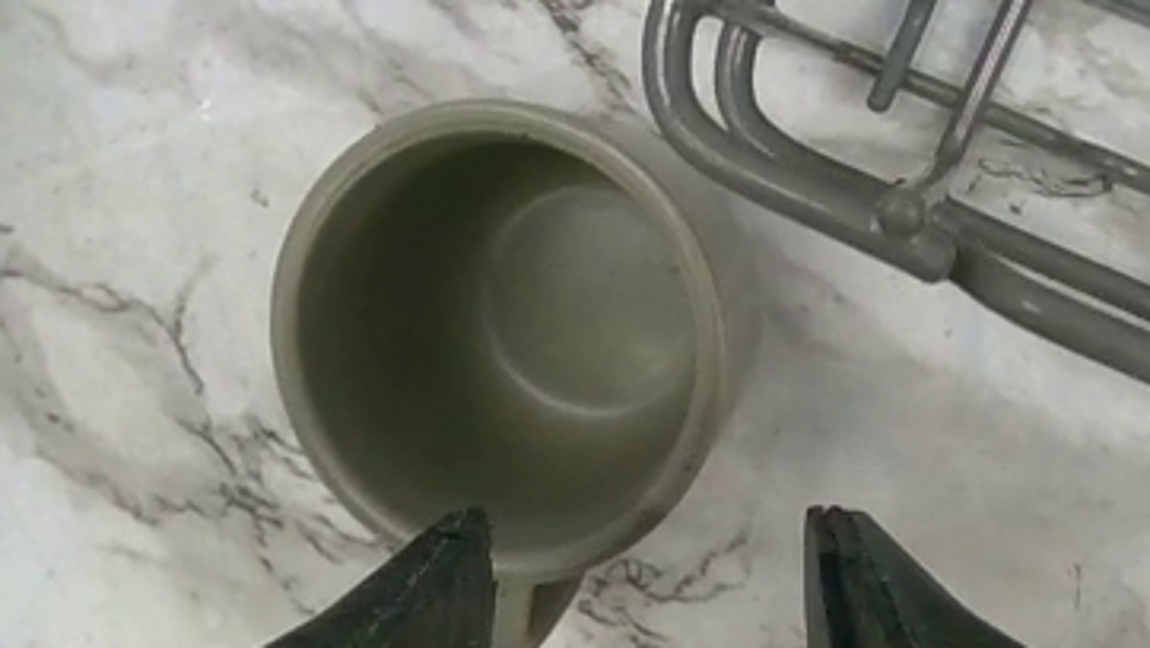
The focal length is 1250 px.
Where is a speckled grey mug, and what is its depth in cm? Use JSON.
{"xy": [513, 312], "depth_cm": 21.5}
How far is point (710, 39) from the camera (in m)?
0.202
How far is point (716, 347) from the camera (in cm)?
16.3
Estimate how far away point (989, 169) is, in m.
0.202
